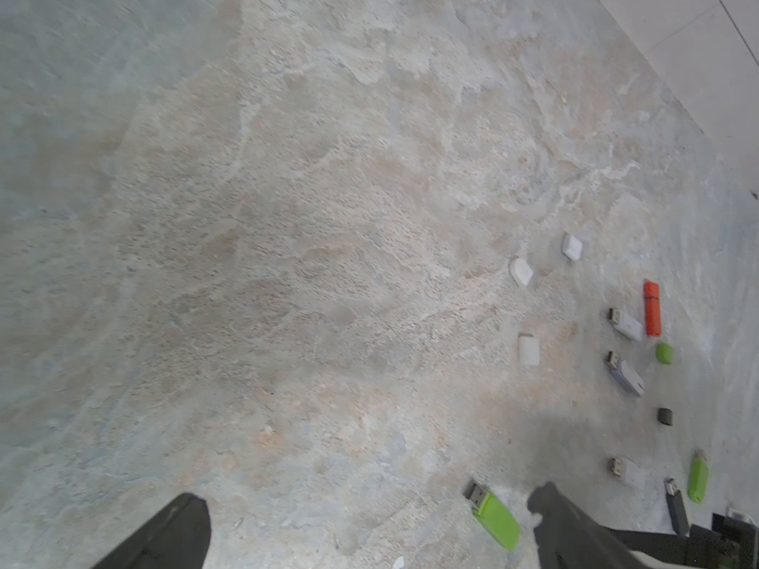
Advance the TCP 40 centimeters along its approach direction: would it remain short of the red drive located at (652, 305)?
no

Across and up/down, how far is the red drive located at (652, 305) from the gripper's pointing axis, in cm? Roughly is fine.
right: 29 centimeters and down: 8 centimeters

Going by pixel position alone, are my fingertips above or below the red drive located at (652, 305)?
below

